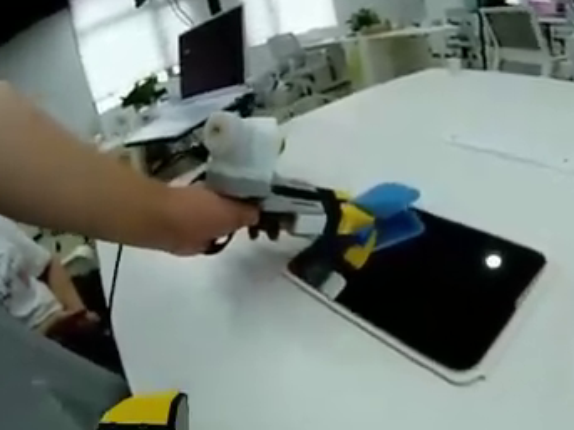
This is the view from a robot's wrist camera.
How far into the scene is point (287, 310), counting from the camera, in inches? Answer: The camera is 13.0 inches from point (287, 310).
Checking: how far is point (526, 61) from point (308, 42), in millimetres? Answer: It comes to 3347 millimetres.
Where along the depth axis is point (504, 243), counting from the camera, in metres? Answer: I'd estimate 0.295 metres.
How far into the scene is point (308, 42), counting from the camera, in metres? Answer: It's roughly 4.460 metres from the lens.
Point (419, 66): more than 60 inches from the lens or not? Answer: Yes.
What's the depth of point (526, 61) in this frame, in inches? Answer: It's 64.9 inches away.
